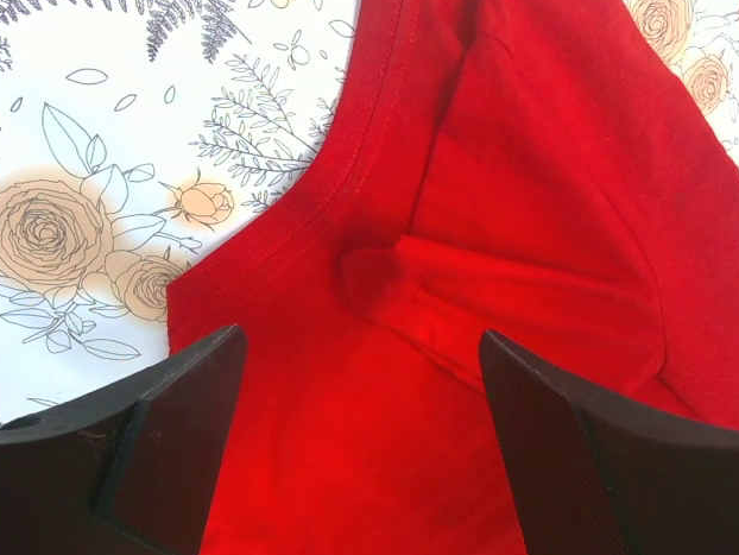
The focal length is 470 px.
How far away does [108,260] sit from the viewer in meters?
0.172

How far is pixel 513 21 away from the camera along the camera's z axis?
18.2 cm

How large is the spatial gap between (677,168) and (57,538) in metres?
0.261

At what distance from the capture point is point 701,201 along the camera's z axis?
9.04 inches

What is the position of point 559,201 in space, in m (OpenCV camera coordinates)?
(0.084, -0.034, 0.209)

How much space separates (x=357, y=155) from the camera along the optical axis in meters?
0.185

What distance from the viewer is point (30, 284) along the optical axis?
16.7 centimetres

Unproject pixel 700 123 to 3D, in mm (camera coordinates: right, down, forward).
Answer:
(151, -71, 213)

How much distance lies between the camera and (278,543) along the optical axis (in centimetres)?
22.0

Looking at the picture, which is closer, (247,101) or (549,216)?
(247,101)

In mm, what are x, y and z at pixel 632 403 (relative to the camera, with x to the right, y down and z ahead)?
(48, 23, 86)

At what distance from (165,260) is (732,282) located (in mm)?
283

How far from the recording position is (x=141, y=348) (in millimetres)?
184

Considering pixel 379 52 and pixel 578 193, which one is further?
pixel 578 193

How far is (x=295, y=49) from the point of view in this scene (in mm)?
170

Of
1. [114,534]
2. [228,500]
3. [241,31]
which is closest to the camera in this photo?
[114,534]

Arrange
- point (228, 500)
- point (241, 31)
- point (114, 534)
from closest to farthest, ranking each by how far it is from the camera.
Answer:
point (114, 534)
point (241, 31)
point (228, 500)

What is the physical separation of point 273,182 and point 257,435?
4.27 inches

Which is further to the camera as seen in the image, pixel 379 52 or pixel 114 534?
pixel 379 52

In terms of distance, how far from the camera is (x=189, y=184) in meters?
0.173

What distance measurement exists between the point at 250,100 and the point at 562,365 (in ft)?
0.623

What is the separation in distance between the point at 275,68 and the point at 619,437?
0.160 m

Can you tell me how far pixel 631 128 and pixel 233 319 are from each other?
19.1 centimetres
